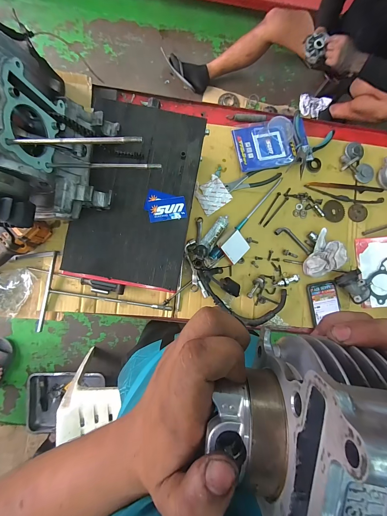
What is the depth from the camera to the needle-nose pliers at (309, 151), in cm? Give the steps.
Edges: (297, 113), (301, 178)
Real size across the view ≈ 17.4 cm
Size in the image = sqrt((301 - 297)^2 + (178 - 113)^2) = 65 px
Focal length ≈ 240 px
Depth = focal length * real size / size in the image = 240 * 17.4 / 65 = 64.2 cm
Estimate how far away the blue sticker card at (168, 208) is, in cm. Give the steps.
Edges: (145, 210), (185, 205)
Real size across the view ≈ 7.9 cm
Size in the image = sqrt((185 - 145)^2 + (210 - 205)^2) = 40 px
Depth = focal length * real size / size in the image = 240 * 7.9 / 40 = 47.4 cm
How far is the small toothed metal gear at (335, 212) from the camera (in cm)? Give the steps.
Edges: (333, 199), (333, 222)
Real size across the view ≈ 6.4 cm
Size in the image = 222 - 199 = 23 px
Depth = focal length * real size / size in the image = 240 * 6.4 / 23 = 66.8 cm
